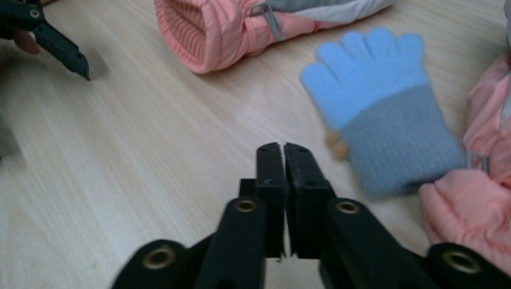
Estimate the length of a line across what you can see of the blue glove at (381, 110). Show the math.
Physical size ≈ 6.8 cm
Endpoints: (339, 131), (431, 87)
Size in pixels = √((431 − 339)² + (131 − 87)²) = 102 px
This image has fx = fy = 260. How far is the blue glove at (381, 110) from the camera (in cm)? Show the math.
Distance from the camera = focal length × physical size / size in pixels = 260 × 6.8 / 102 = 17.3 cm
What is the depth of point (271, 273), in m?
0.130
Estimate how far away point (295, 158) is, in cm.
8.9
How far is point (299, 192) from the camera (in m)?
0.072
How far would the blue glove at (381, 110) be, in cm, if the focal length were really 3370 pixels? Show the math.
Distance from the camera = focal length × physical size / size in pixels = 3370 × 6.8 / 102 = 224.7 cm
